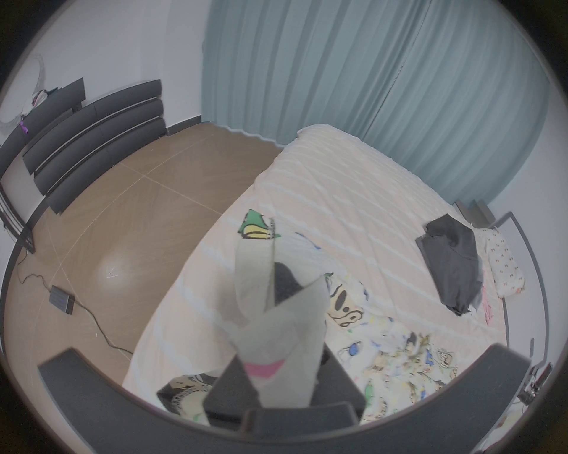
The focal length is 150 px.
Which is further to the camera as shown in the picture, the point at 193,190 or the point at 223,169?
the point at 223,169

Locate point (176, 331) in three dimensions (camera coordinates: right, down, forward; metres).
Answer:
(-0.143, 0.140, 0.156)

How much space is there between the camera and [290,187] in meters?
0.385

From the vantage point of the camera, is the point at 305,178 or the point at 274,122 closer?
the point at 305,178

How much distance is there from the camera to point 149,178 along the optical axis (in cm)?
80.0

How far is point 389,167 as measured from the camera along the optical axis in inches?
28.91

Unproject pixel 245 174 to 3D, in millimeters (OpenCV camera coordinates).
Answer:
(-262, -374, 1045)

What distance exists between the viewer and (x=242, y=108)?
1.255m

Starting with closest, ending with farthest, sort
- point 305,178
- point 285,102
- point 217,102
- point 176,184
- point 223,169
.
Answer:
point 305,178
point 176,184
point 223,169
point 285,102
point 217,102

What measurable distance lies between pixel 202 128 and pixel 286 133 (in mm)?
924

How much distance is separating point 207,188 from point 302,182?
70.8cm

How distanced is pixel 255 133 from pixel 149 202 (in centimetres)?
120.5

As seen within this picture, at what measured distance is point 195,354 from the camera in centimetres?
14.6

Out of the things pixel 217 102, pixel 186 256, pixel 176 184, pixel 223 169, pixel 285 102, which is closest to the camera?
pixel 186 256

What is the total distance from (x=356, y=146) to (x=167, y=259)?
1108mm

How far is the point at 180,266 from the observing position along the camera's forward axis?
58.0 centimetres

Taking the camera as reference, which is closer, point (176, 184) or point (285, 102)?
point (176, 184)

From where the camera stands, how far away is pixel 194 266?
0.219 meters

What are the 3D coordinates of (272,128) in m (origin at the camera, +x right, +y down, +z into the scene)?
(-0.096, -0.963, 1.336)

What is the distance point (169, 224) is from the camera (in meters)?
0.672

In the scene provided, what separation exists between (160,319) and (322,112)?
59.83 inches

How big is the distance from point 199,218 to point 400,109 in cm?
159.5

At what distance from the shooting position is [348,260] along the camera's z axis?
0.957 feet
